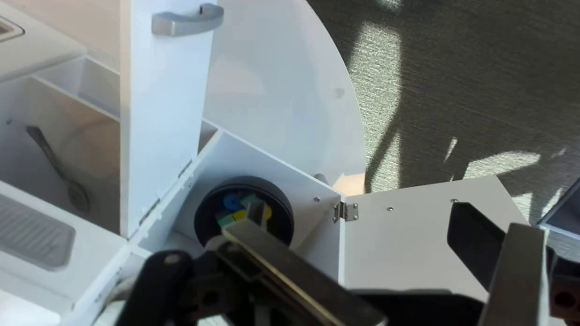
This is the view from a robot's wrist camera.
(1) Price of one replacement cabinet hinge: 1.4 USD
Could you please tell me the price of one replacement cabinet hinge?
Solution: 1.4 USD
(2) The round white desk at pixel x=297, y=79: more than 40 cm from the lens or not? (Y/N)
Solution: Y
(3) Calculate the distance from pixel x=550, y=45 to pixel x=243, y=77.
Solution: 113.7 cm
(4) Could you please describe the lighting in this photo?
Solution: Bright light falls across parts of the scene, leaving patches of glare and strong shadows on the floor.
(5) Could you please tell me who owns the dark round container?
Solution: I'm sorry, but the photo can't tell me who owns it.
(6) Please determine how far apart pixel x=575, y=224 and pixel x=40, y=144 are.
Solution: 190.8 cm
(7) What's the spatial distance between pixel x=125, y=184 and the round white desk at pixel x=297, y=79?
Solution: 37.2 cm
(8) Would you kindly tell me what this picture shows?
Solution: It shows a view from above of white furniture with open compartments and doors, including one holding a dark round container with colourful items and another holding a spoon-like utensil, with dark gripper parts in the foreground and a dark floor beyond.
